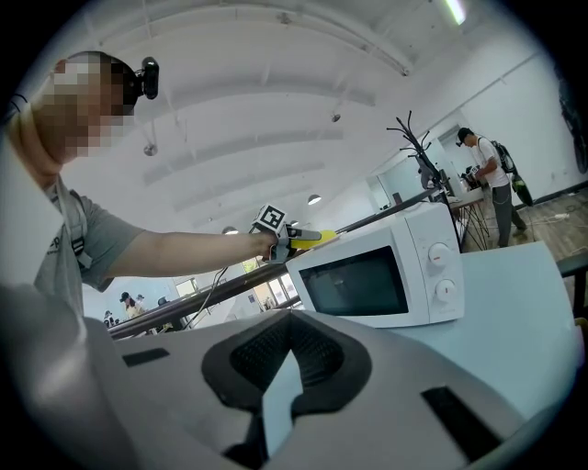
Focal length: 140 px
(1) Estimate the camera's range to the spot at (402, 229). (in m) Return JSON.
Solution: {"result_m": 0.21}
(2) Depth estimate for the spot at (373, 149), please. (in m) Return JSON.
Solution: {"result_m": 3.15}
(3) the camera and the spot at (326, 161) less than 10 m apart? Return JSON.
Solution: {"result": true}
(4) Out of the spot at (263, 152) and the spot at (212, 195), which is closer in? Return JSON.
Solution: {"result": "spot at (263, 152)"}
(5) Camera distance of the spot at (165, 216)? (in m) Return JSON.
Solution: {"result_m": 3.22}
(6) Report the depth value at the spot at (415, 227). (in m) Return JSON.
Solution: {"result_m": 0.19}
